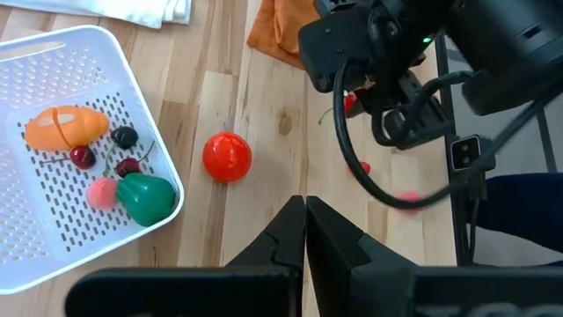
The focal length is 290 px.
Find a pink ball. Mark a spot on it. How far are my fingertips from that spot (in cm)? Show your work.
Where the fingertips would meet: pixel (309, 210), depth ≈ 11.0 cm
Pink ball: pixel (100, 193), depth ≈ 27.4 cm
Ahead = object depth − fingertip depth = 27.4 − 11.0 = 16.4 cm
Right of the fingertips ≈ -18.8 cm
Down from the fingertips ≈ 1.2 cm
Straight-line distance = √(ahead² + right² + down²) = √(16.4² + (-18.8)² + 1.2²) = 25.0 cm
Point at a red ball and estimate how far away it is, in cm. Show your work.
Location: (227, 153)
Edge pixels: (202, 156), (251, 156)
Apparent size = 251 − 202 = 49 px
True size ≈ 5.2 cm
Depth = focal length × true size / apparent size = 290 × 5.2 / 49 = 30.8 cm
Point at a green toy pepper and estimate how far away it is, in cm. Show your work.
Location: (145, 190)
Edge pixels: (128, 210), (166, 181)
Apparent size = √((166 − 128)² + (210 − 181)²) = 48 px
True size ≈ 4.4 cm
Depth = focal length × true size / apparent size = 290 × 4.4 / 48 = 26.6 cm
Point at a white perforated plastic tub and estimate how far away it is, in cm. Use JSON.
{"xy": [63, 67], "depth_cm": 27.8}
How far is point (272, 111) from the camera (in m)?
0.372
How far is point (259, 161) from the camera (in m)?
0.351
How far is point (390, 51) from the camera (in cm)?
20.4
